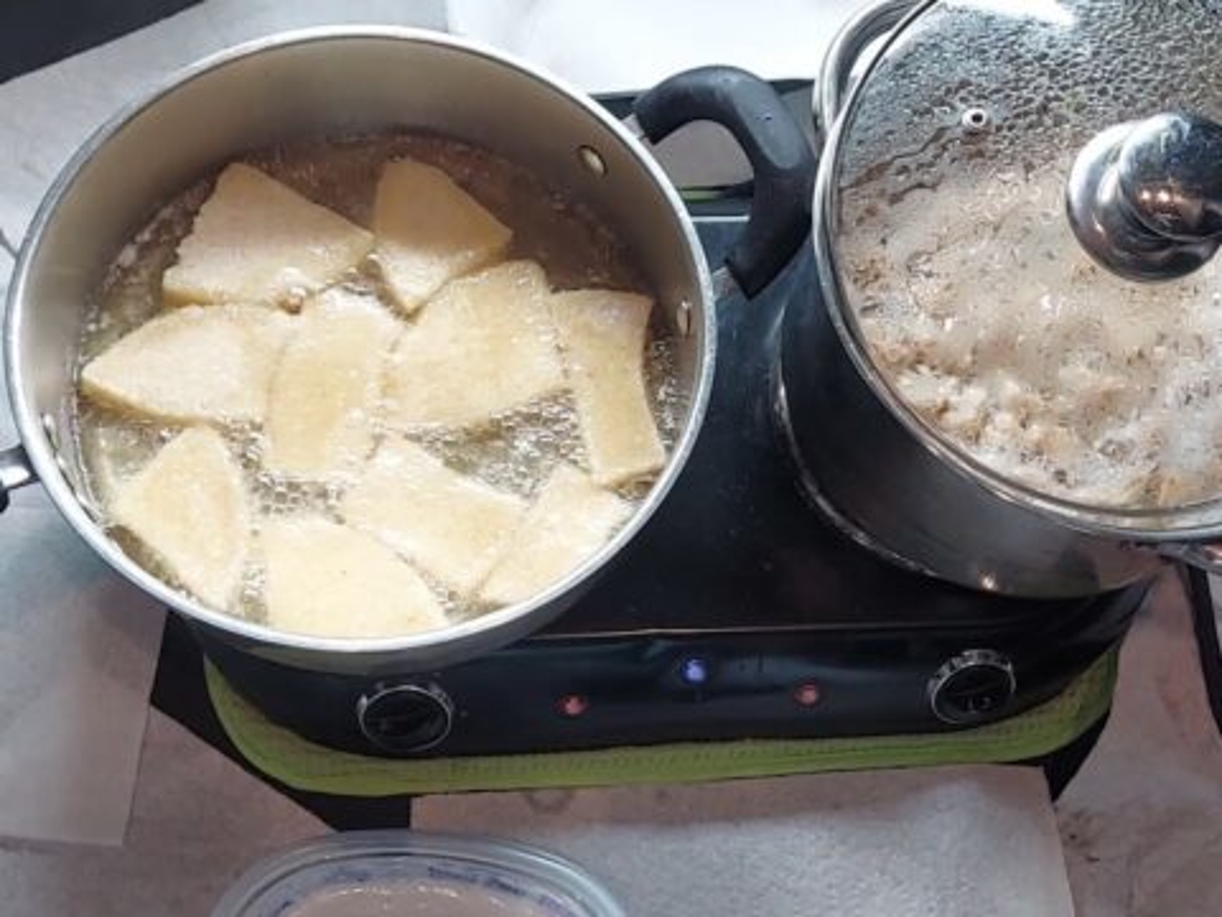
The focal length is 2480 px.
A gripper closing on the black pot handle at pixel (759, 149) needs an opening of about ten centimetres.
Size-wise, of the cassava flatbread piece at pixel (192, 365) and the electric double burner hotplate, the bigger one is the electric double burner hotplate.
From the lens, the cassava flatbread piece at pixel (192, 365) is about one hundred sixteen centimetres away.
